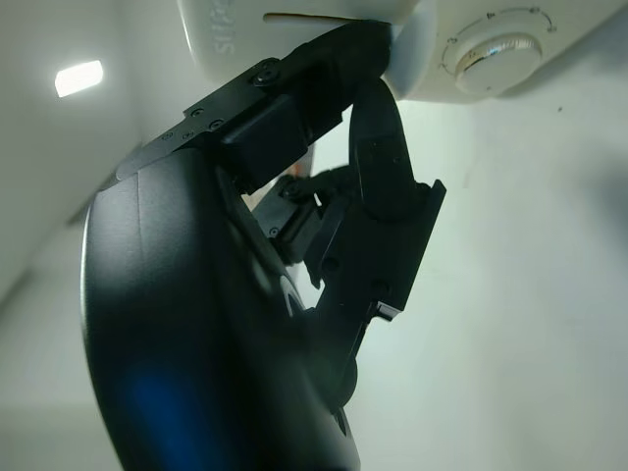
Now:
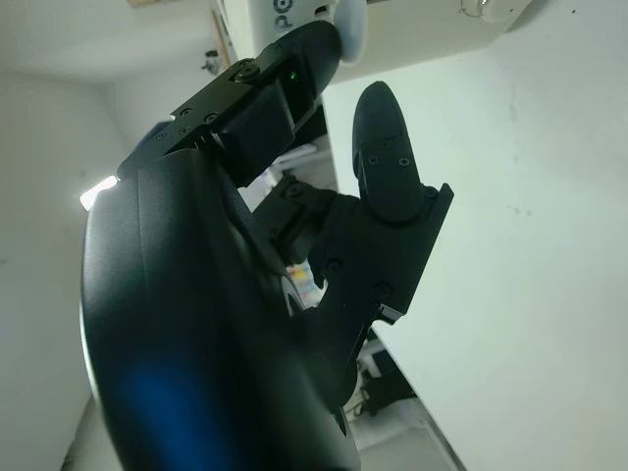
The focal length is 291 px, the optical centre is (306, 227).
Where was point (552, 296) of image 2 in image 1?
[401, 400]
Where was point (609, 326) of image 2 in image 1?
[434, 454]
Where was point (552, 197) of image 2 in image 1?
[421, 321]
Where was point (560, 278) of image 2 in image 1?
[410, 390]
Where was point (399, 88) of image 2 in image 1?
[336, 138]
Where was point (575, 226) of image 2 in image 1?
[430, 356]
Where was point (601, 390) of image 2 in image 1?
out of view
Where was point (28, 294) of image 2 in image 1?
out of view
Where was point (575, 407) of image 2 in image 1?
out of view
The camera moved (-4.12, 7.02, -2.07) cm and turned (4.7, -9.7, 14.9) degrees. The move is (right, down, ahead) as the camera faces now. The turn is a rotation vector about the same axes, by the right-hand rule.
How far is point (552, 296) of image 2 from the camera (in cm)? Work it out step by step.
Same point in image 1: (401, 400)
Lens distortion: small
With the camera's turn undone = (401, 400) rotated by (-4.7, 9.7, -14.9) degrees = (518, 409)
Disparity in y = 409 - 296 = 113 px
Pixels from centre = 409 - 227 = 182 px
Depth = (focal length * move down - pixels from centre * move ahead) / disparity = (291 * 7.02 - 182 * (-2.07)) / 113 = (2042.82 - (-376.74)) / 113 = 2419.56 / 113 = 21.4 cm
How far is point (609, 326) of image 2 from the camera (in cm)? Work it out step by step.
Same point in image 1: (434, 454)
Lens distortion: too large to triangulate
Depth: about 17.9 cm
